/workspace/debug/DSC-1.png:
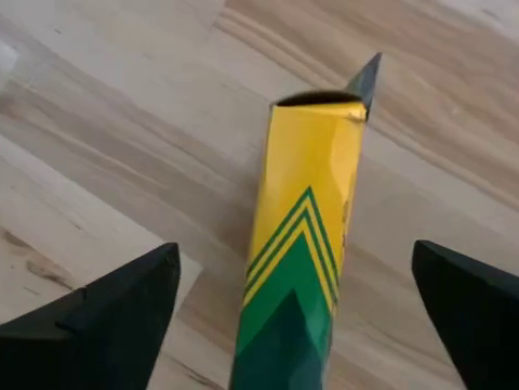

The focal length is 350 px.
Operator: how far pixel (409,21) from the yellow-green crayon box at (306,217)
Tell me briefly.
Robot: 5 inches or so.
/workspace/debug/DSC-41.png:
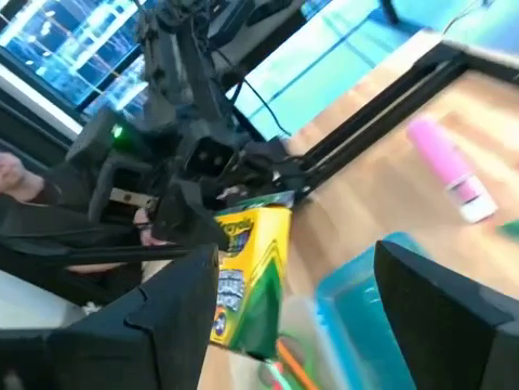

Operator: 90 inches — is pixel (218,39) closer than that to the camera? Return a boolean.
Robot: True
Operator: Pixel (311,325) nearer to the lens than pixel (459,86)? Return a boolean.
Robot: True
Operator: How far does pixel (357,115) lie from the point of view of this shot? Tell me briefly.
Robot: Close to 24 inches.
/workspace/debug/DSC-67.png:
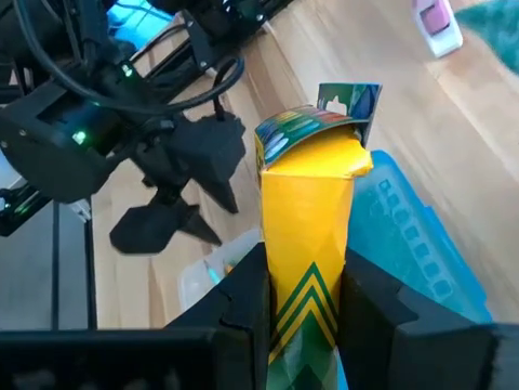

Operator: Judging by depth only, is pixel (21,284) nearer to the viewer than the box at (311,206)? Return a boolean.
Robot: False
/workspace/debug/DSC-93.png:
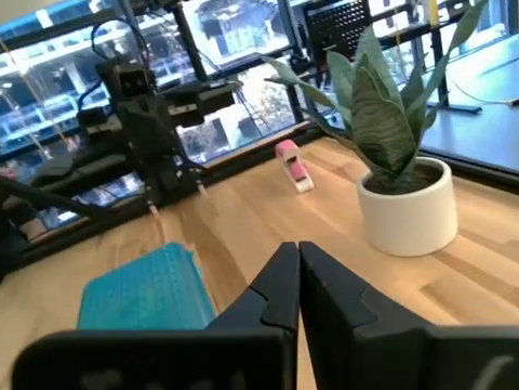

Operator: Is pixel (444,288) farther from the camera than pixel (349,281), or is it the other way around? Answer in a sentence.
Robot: Pixel (444,288) is farther.
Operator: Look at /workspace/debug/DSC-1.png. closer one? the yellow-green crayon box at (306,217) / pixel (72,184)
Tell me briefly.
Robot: the yellow-green crayon box at (306,217)
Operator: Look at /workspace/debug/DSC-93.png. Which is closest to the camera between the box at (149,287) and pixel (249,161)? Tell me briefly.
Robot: The box at (149,287), it seems.
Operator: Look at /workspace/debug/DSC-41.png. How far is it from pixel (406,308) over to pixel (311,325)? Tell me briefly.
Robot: approx 15 inches
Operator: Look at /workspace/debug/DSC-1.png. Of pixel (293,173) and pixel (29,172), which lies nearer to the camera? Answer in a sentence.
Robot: That would be pixel (293,173).
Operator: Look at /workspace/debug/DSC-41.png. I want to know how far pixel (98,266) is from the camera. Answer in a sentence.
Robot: That's 24 inches.
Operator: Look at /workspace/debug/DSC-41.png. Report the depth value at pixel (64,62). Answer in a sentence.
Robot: It's roughly 120 inches from the lens.
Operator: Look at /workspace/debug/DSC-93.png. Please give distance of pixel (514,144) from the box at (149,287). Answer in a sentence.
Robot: It comes to 103 inches.
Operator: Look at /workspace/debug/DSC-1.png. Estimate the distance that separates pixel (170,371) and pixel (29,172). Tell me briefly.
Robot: Just about 5 inches.
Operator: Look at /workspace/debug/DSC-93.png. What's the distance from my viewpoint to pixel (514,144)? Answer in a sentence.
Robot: The depth is 88 inches.
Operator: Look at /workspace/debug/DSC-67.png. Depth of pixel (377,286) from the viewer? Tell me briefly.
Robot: Roughly 3 inches.
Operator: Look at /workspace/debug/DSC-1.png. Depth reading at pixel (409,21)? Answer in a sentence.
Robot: Pixel (409,21) sits about 6 inches away.
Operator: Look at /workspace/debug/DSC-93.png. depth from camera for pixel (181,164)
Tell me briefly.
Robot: 30 inches from the camera.
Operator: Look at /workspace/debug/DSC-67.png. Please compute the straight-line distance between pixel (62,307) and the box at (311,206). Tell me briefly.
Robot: Just about 97 inches.
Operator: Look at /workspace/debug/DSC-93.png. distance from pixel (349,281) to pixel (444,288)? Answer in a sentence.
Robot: I'd say 11 inches.
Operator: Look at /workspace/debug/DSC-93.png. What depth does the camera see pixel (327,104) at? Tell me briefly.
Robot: Maybe 14 inches.
